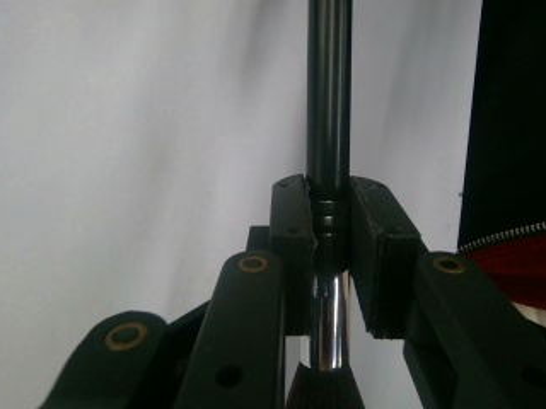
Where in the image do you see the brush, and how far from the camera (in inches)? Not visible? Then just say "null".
(330, 103), 3.3 in
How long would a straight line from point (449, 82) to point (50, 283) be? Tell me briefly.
The distance separating point (449, 82) and point (50, 283) is roughly 8.6 in.
